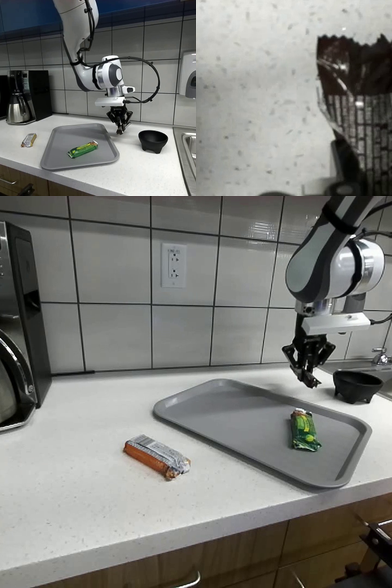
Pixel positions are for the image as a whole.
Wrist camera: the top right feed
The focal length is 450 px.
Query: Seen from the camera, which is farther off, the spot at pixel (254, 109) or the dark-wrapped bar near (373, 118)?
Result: spot at pixel (254, 109)
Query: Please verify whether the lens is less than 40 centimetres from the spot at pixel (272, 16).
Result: Yes
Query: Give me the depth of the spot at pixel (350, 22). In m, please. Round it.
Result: 0.20
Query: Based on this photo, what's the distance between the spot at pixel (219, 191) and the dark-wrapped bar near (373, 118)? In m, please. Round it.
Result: 0.13
